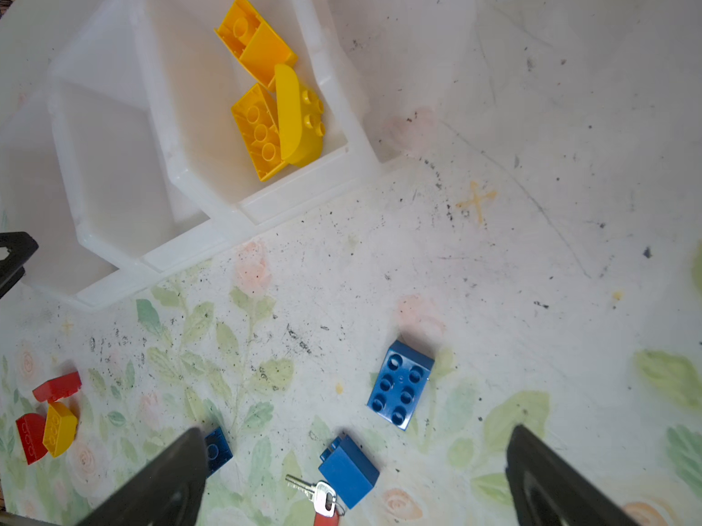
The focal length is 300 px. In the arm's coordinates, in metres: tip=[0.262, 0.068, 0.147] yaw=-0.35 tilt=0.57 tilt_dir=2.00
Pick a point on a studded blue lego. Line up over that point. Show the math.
Studded blue lego: pixel (220, 454)
Going straight down, the gripper lands at: (435, 328)
Error right in the picture ≈ -0.204 m
Error up in the picture ≈ -0.139 m
Picture right, in the arm's axes = (cos(yaw), sin(yaw)) = (cos(-0.35), sin(-0.35)) = (0.939, -0.343)
Picture up, in the arm's axes = (-sin(yaw), cos(yaw)) = (0.343, 0.939)
Move = error right · picture right + error up · picture up = -0.204 · (0.939, -0.343) + (-0.139) · (0.343, 0.939) = (-0.239, -0.061) m
Goal = tip + move = (0.262, 0.068) + (-0.239, -0.061) = (0.023, 0.007) m
Distance to move = √((-0.239)² + (-0.061)²) = 0.247 m
Lined up before the move (within 0.02 m)? 0.247 ≥ 0.02, so no
